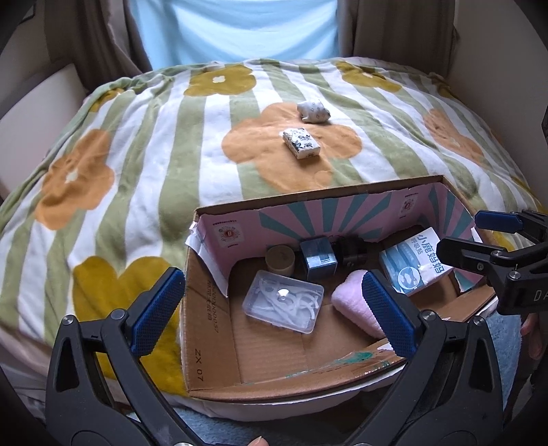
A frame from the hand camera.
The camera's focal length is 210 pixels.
**Is the white-blue box at [414, 264] most distant from the right or left edge of the photo?**
Left.

**Is it true that the white-blue box at [414, 264] is anywhere but the right half of the image?**
No.

